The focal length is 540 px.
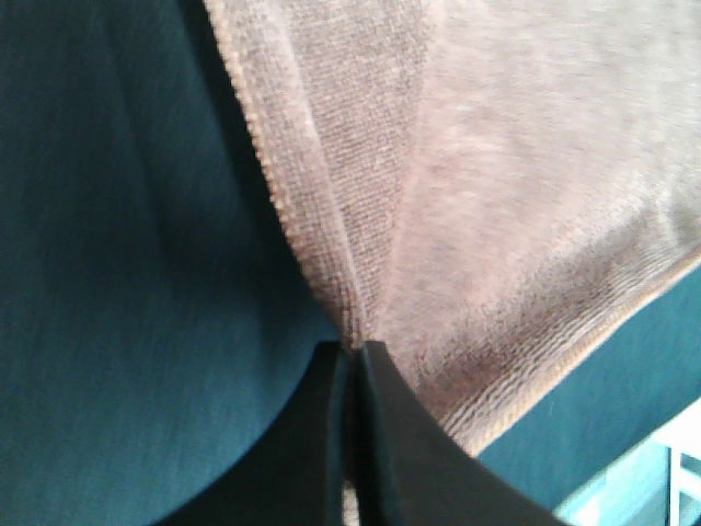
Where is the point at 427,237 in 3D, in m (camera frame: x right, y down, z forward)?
(0.026, -0.001, 0.174)

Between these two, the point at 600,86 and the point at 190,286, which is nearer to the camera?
the point at 190,286

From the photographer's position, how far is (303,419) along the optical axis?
3.32 inches

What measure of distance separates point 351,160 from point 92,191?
0.070 m

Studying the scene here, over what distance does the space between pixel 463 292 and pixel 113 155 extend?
0.115 m

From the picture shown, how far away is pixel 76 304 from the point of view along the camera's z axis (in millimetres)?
123

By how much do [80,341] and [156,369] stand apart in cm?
2.0

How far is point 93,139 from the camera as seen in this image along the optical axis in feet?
0.390

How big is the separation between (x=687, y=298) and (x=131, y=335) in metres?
0.289

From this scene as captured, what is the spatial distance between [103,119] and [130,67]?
0.013m

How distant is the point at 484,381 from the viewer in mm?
174

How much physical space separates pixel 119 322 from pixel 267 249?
4.1 cm

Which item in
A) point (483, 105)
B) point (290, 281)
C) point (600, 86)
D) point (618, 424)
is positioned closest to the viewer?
point (290, 281)

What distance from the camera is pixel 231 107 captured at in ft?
0.444

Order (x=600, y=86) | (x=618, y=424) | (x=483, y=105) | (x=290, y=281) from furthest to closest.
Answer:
1. (x=618, y=424)
2. (x=600, y=86)
3. (x=483, y=105)
4. (x=290, y=281)

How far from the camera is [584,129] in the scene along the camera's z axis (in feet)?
0.715

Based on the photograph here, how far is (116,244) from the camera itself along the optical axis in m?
0.125

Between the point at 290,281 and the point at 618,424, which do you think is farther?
the point at 618,424

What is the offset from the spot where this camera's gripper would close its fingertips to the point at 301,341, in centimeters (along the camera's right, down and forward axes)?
(-1.4, -0.2, 3.8)

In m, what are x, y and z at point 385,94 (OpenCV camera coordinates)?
(0.011, -0.044, 0.163)

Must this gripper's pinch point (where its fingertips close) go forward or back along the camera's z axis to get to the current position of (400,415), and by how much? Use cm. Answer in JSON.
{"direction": "back", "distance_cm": 3.5}

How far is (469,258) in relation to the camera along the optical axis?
18.3cm

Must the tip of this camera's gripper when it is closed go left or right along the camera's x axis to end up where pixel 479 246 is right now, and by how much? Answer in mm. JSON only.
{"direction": "right", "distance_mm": 45}

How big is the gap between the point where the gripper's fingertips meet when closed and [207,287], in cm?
4.5

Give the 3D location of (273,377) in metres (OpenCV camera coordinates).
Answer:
(-0.022, 0.040, 0.155)

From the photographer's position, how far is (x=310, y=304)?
158mm

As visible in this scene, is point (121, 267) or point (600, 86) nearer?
point (121, 267)
